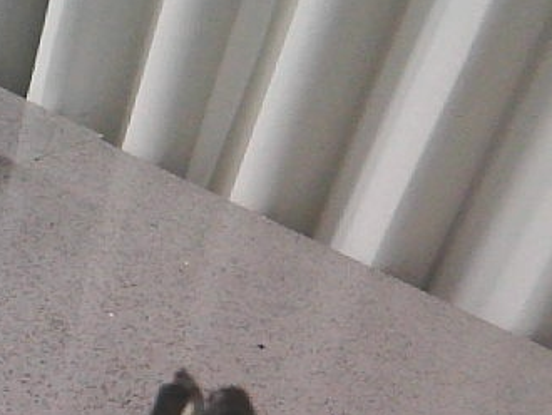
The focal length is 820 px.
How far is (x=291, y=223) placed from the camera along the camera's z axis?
77.1cm

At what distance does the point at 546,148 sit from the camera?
688 millimetres

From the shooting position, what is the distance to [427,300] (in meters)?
0.707

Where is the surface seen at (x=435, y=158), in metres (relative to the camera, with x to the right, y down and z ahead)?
(0.132, -0.041, 0.695)

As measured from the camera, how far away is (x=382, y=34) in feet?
2.329

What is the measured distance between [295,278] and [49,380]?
0.853 ft

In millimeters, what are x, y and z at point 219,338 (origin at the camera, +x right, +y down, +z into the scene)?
(-38, 88, 545)

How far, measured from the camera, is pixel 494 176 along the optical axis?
0.719m

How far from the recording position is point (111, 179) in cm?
71.8

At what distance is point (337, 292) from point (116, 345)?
0.732 ft

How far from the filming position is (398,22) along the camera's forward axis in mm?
708

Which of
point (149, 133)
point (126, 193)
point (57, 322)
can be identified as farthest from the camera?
point (149, 133)

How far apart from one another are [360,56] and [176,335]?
1.024ft

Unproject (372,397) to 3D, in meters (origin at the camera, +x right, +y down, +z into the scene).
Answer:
(0.062, 0.124, 0.541)

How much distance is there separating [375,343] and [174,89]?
31.0cm

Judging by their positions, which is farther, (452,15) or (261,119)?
(261,119)

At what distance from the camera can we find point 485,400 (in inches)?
23.10

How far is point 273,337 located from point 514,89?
0.295 metres

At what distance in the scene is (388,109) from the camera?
2.360 feet

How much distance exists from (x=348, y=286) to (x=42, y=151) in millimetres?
296

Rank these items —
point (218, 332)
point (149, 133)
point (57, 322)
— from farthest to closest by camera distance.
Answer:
point (149, 133) → point (218, 332) → point (57, 322)

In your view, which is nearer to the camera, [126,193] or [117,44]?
[126,193]
